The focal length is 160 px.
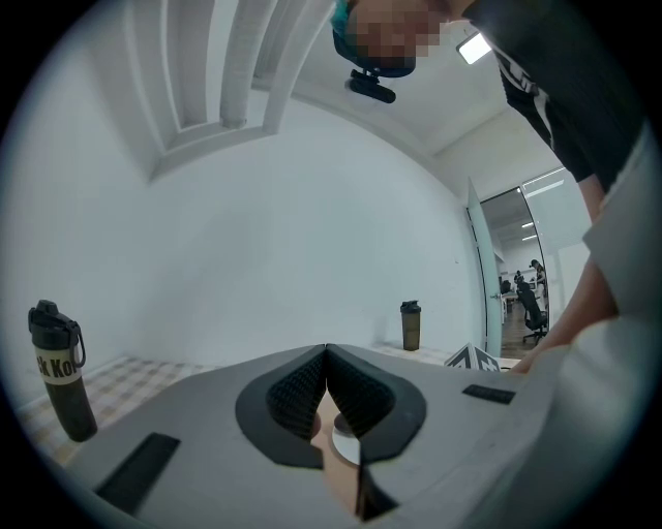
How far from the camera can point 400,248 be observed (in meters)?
0.931

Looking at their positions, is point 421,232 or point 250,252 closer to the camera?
point 250,252

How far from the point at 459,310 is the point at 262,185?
5.887 feet

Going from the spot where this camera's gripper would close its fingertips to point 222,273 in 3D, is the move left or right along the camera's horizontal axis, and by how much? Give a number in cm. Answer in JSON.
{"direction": "left", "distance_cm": 40.2}

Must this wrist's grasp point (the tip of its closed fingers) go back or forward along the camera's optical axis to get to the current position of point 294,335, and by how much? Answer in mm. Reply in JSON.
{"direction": "forward", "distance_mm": 456}

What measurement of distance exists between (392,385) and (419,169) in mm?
1903

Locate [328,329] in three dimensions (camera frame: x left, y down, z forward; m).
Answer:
(0.014, 0.275, 0.630)

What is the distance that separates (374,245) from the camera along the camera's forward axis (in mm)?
836

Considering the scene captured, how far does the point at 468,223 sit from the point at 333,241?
2.246 m

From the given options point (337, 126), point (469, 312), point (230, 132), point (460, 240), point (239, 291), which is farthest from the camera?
point (460, 240)

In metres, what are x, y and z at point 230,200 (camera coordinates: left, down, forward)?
(0.418, -0.262, 0.550)

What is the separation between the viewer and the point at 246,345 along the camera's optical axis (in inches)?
19.09

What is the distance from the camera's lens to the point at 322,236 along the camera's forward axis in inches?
27.75

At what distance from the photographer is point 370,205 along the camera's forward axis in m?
0.890

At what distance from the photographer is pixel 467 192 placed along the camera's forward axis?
168.7 centimetres

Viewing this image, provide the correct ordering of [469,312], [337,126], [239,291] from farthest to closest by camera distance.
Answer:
[469,312]
[337,126]
[239,291]

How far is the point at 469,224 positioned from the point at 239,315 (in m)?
2.753

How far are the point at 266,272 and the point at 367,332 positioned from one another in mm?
539

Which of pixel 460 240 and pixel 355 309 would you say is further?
pixel 460 240

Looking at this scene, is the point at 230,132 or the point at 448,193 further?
the point at 448,193

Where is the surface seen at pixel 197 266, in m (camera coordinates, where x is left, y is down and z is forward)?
(0.485, 0.006, 0.460)

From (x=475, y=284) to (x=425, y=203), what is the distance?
1.237m

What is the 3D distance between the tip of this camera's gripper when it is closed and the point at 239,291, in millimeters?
532

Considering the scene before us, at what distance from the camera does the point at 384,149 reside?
3.741 ft

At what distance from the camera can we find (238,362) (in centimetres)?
45.8

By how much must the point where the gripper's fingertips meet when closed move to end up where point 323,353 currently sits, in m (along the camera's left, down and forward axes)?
(0.014, 0.006, -0.015)

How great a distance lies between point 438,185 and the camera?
1.509m
